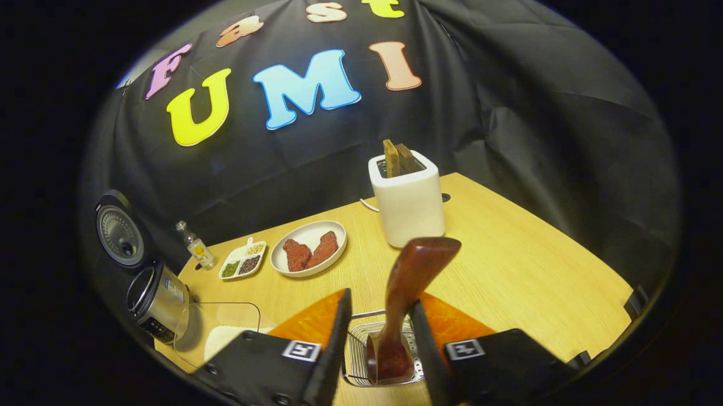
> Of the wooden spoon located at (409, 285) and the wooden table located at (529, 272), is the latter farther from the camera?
yes
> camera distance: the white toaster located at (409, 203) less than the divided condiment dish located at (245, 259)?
yes
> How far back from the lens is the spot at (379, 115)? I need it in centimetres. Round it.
74 centimetres
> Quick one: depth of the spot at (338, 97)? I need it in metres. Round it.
0.68 metres
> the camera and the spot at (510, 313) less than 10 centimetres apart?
no
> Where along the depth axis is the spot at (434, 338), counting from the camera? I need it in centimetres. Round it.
7 centimetres
